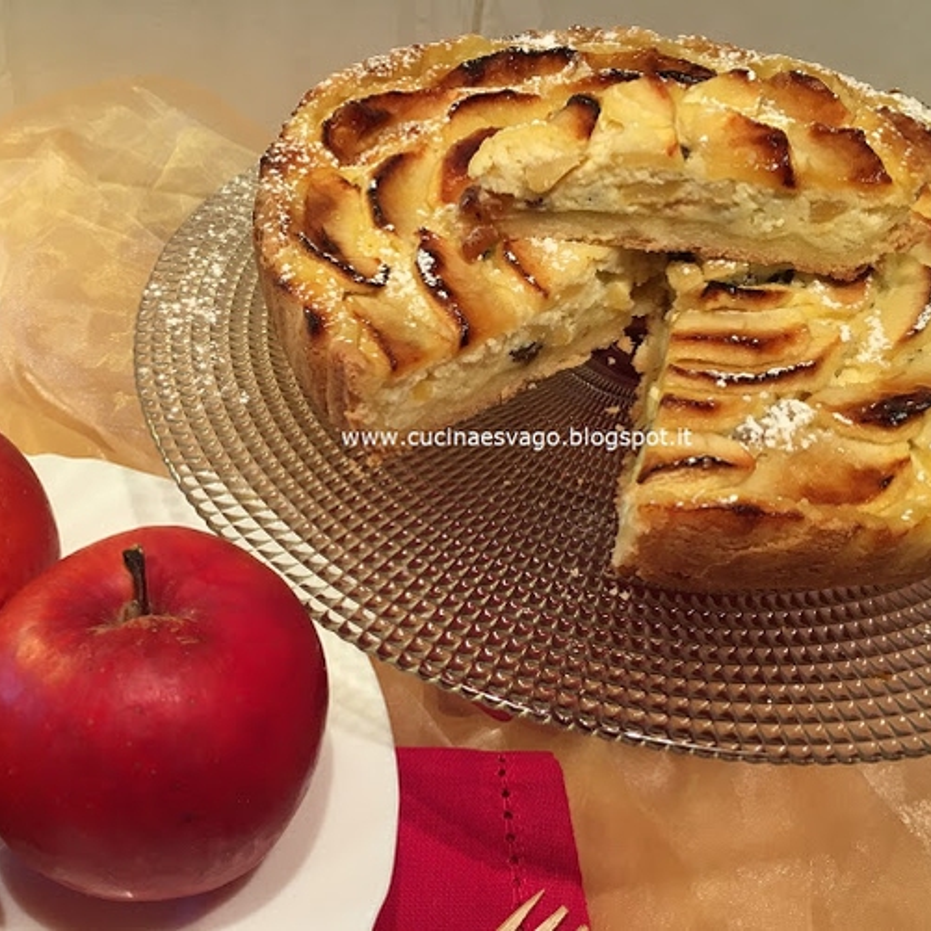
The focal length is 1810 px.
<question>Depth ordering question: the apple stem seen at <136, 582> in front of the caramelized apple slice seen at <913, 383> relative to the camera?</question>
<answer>Yes</answer>
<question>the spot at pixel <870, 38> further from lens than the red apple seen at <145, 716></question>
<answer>Yes</answer>
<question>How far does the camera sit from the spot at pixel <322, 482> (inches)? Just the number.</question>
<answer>18.7</answer>
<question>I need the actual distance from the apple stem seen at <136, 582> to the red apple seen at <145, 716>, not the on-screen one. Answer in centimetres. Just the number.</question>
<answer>2.9</answer>
